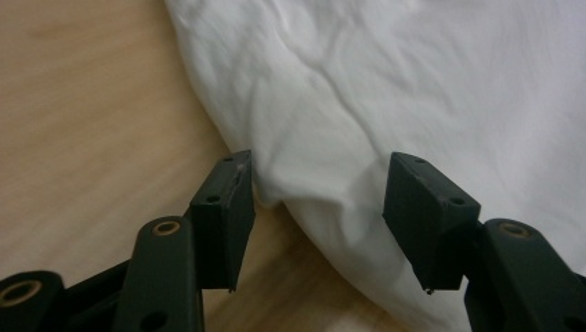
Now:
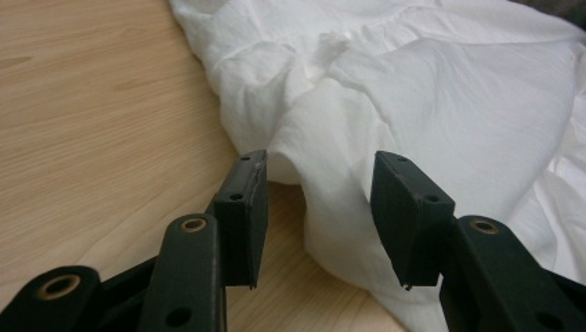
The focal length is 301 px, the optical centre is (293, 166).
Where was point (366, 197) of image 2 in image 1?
[380, 199]
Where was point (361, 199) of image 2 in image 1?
[373, 201]
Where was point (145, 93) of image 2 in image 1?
[77, 42]
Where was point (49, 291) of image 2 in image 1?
on the gripper
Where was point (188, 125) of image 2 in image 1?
[137, 84]
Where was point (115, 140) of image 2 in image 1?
[33, 110]
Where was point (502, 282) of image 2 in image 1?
on the gripper
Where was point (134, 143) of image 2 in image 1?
[61, 113]
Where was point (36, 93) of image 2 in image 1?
out of view
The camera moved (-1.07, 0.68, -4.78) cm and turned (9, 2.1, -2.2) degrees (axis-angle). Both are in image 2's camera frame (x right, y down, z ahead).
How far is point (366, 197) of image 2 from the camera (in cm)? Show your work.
Same point in image 1: (380, 199)
Lens distortion: small
With the camera's turn undone = (380, 199) rotated by (-9, -2.1, 2.2) degrees = (368, 251)
Disparity in y = 251 - 197 = 54 px
Pixels from centre = 251 - 166 = 85 px
Depth = (focal length * move down - pixels from centre * move ahead) / disparity = (301 * 0.68 - 85 * (-4.78)) / 54 = (204.68 - (-406.3)) / 54 = 610.98 / 54 = 11.3 cm
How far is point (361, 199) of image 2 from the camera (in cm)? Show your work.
Same point in image 1: (373, 201)
Lens distortion: small
With the camera's turn undone = (373, 201) rotated by (-9, -2.1, 2.2) degrees = (361, 253)
Disparity in y = 253 - 199 = 54 px
Pixels from centre = 253 - 166 = 87 px
Depth = (focal length * move down - pixels from centre * move ahead) / disparity = (301 * 0.68 - 87 * (-4.78)) / 54 = (204.68 - (-415.86)) / 54 = 620.54 / 54 = 11.5 cm
